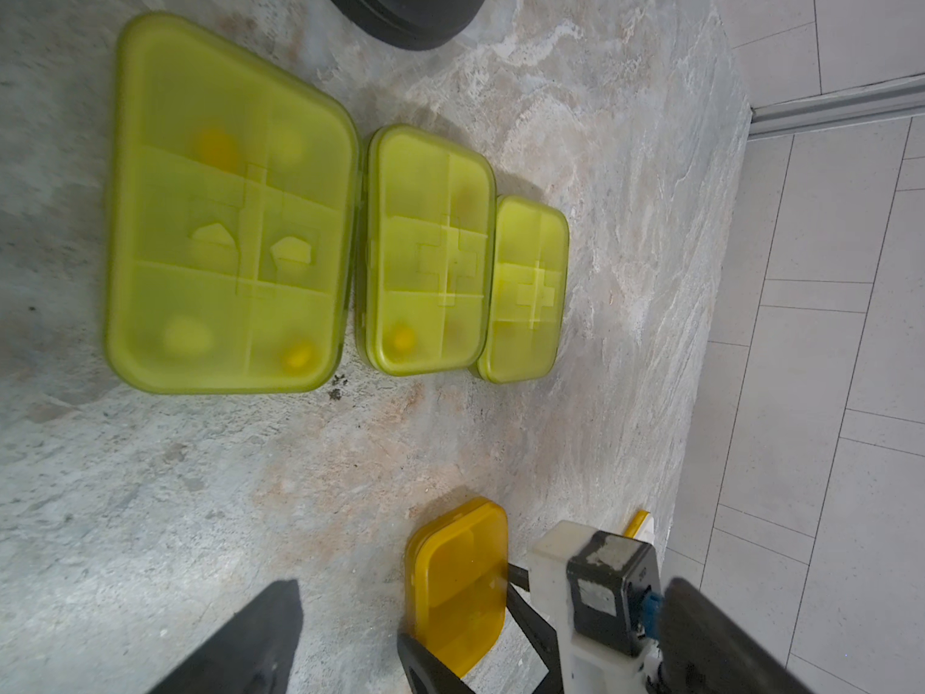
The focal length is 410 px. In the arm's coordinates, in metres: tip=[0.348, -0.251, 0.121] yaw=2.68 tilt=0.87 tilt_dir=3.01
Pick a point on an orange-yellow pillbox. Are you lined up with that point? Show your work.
Orange-yellow pillbox: at (459, 584)
Going straight down, the gripper lands at: (286, 458)
Error right in the image ≈ 0.085 m
Error up in the image ≈ -0.102 m
Image right, in the arm's axes = (cos(yaw), sin(yaw)) = (cos(2.68), sin(2.68)) = (-0.895, 0.445)
Image up, in the arm's axes = (-sin(yaw), cos(yaw)) = (-0.445, -0.895)
Move = error right × image right + error up × image up = 0.085 × (-0.895, 0.445) + (-0.102) × (-0.445, -0.895) = (-0.031, 0.129) m
Target = tip + move = (0.348, -0.251) + (-0.031, 0.129) = (0.317, -0.122) m
Length of the move = √((-0.031)² + 0.129²) = 0.133 m
Lined up (within 0.02 m)? 0.133 ≥ 0.02, so no
